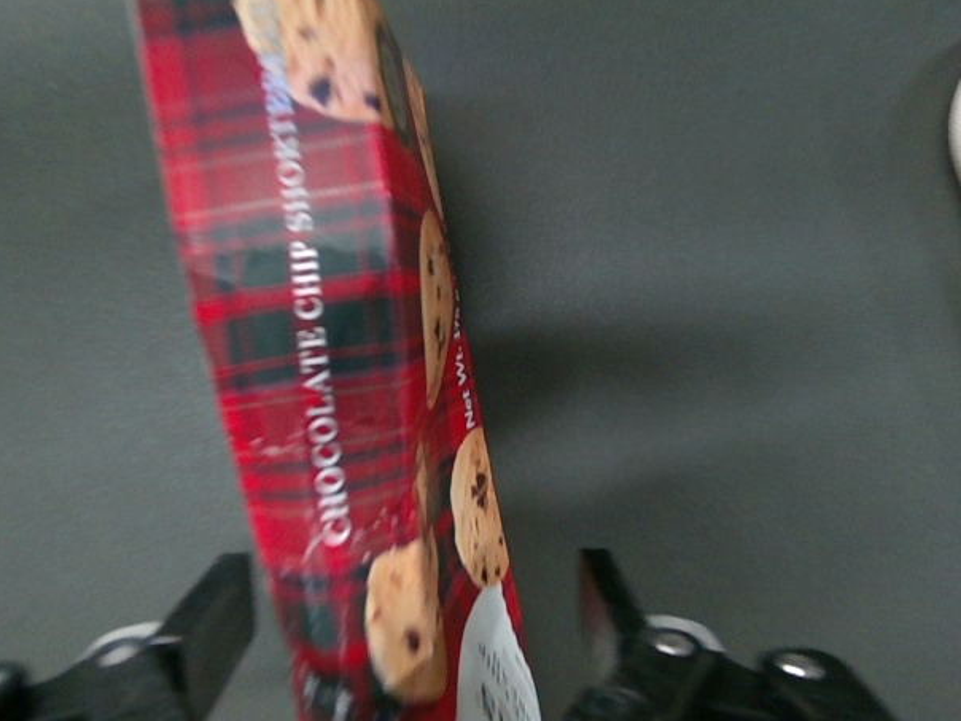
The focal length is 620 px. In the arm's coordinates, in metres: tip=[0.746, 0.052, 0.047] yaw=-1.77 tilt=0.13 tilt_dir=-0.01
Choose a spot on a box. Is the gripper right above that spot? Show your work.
Box: at (350, 368)
Where the gripper would land: (410, 557)
Offset right in the image ≈ -0.003 m
Offset up in the image ≈ 0.054 m
Image right, in the arm's axes = (cos(yaw), sin(yaw)) = (cos(-1.77), sin(-1.77)) = (-0.198, -0.980)
Image up, in the arm's axes = (-sin(yaw), cos(yaw)) = (0.980, -0.198)
Move = offset right * image right + offset up * image up = -0.003 * (-0.198, -0.980) + 0.054 * (0.980, -0.198) = (0.054, -0.008) m
Goal = tip + move = (0.746, 0.052) + (0.054, -0.008) = (0.800, 0.044) m
Length of the move = sqrt(0.054^2 + (-0.008)^2) = 0.055 m
Lined up (within 0.02 m)? 0.055 >= 0.02, so no
